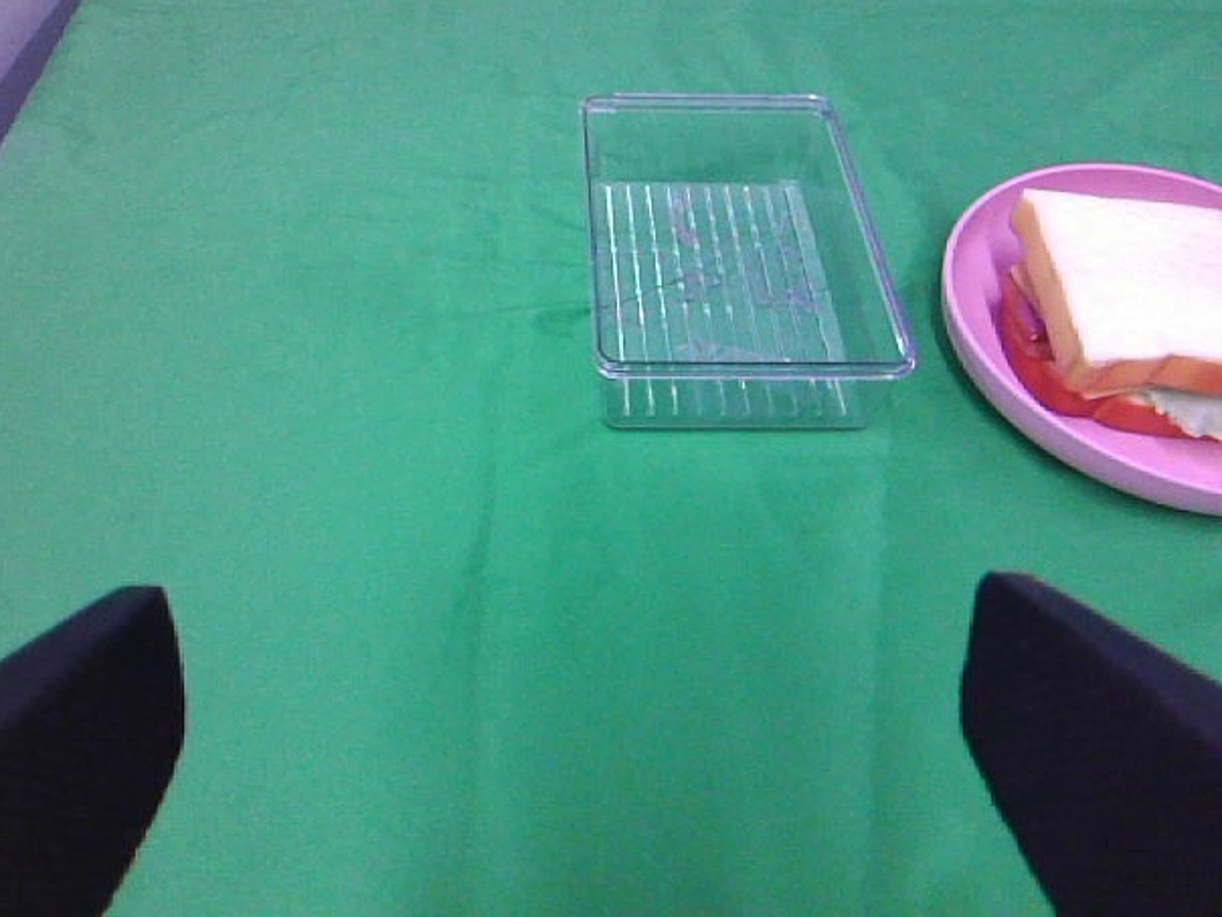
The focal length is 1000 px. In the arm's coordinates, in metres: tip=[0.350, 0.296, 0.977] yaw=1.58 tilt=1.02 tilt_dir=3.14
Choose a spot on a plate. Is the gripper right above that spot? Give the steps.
Plate: pixel (1162, 470)
Where the gripper would land: below the image
Offset right in the image ≈ 0.250 m
Offset up in the image ≈ 0.174 m
Image right, in the arm's axes = (cos(yaw), sin(yaw)) = (cos(1.58), sin(1.58)) = (-0.009, 1.000)
Image up, in the arm's axes = (-sin(yaw), cos(yaw)) = (-1.000, -0.009)
Move = offset right * image right + offset up * image up = 0.250 * (-0.009, 1.000) + 0.174 * (-1.000, -0.009) = (-0.176, 0.248) m
New position = tip + move = (0.350, 0.296) + (-0.176, 0.248) = (0.174, 0.544) m
Distance to move = sqrt((-0.176)^2 + 0.248^2) = 0.304 m
Lined up (within 0.02 m)? 0.304 >= 0.02, so no
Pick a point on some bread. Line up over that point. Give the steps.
Bread: pixel (1121, 270)
Where the gripper would land: below the image
Offset right in the image ≈ 0.259 m
Offset up in the image ≈ 0.272 m
Image right, in the arm's axes = (cos(yaw), sin(yaw)) = (cos(1.58), sin(1.58)) = (-0.009, 1.000)
Image up, in the arm's axes = (-sin(yaw), cos(yaw)) = (-1.000, -0.009)
Move = offset right * image right + offset up * image up = 0.259 * (-0.009, 1.000) + 0.272 * (-1.000, -0.009) = (-0.274, 0.257) m
New position = tip + move = (0.350, 0.296) + (-0.274, 0.257) = (0.076, 0.553) m
Distance to move = sqrt((-0.274)^2 + 0.257^2) = 0.376 m
Lined up already (within 0.02 m)? 0.376 >= 0.02, so no
